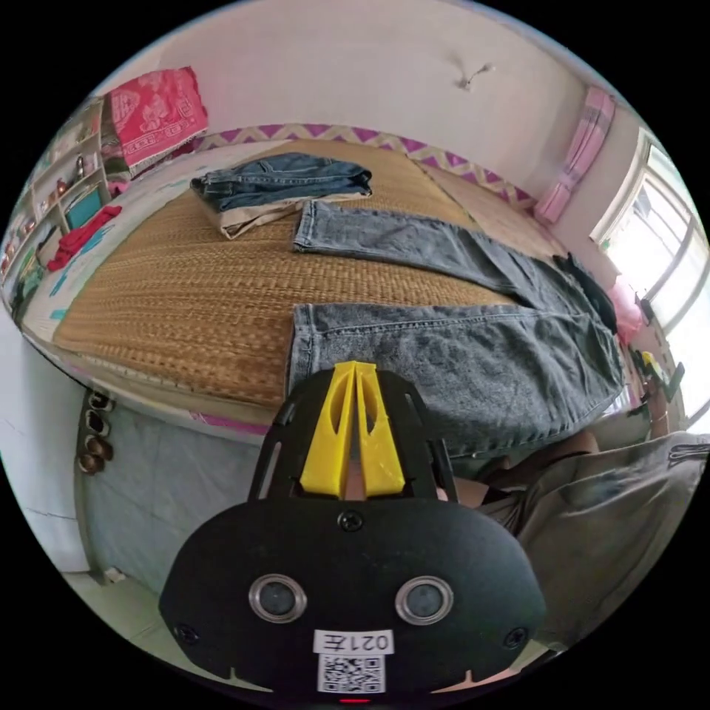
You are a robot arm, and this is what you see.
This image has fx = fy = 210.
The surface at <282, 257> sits 33.3 centimeters from the camera.
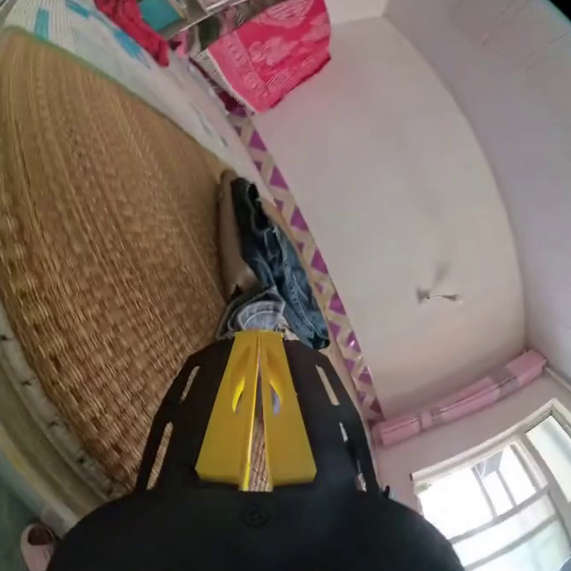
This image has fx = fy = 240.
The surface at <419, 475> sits 191.9 centimeters from the camera.
